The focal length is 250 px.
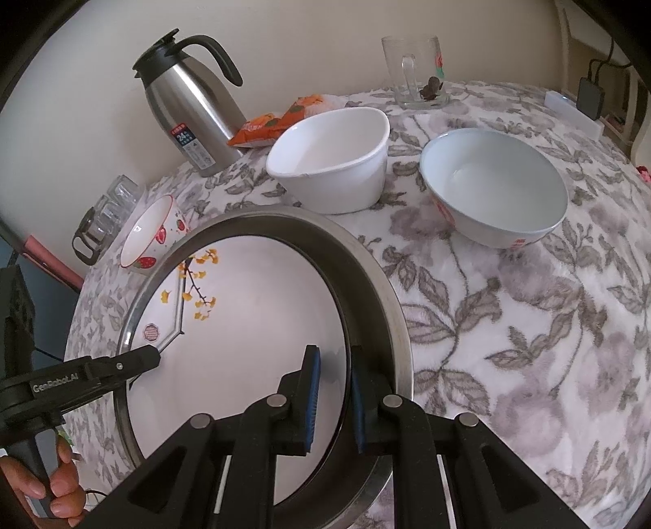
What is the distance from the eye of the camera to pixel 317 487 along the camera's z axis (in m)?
0.084

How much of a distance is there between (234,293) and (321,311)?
0.260 feet

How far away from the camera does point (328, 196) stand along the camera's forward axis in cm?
19.6

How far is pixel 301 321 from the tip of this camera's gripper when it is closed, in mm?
27

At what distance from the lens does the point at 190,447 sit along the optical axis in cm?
5.1

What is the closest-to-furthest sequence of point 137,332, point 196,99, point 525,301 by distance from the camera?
1. point 525,301
2. point 137,332
3. point 196,99

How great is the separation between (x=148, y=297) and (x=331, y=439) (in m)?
0.189

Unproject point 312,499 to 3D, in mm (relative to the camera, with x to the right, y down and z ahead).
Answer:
(-8, 94, 81)

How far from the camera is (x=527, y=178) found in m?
0.142

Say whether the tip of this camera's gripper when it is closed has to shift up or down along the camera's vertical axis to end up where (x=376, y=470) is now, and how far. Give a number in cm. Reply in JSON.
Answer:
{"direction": "down", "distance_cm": 3.8}

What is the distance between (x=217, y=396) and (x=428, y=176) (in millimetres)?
209

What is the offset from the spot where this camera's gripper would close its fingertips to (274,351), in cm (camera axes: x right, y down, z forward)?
(-3.6, 0.3, 1.8)

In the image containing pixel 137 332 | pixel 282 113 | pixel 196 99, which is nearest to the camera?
pixel 137 332

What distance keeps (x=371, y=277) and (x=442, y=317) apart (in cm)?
7.1

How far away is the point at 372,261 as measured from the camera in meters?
0.123

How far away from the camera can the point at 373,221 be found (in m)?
0.208

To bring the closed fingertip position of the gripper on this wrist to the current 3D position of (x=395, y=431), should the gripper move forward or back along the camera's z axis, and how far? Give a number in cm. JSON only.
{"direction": "back", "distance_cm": 6.3}

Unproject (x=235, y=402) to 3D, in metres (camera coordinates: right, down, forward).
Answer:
(-0.063, 0.077, 0.145)

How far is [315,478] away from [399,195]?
0.221 metres

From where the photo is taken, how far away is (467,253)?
0.167 metres

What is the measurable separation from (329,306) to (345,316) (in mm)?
11

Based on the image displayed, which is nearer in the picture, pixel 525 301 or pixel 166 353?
pixel 525 301

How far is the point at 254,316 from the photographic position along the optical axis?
16.2 centimetres

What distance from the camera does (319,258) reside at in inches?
5.42

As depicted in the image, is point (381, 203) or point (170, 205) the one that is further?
point (170, 205)

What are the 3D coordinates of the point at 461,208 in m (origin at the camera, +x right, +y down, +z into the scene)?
(0.107, -0.064, 0.177)

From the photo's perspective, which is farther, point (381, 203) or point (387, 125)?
point (381, 203)
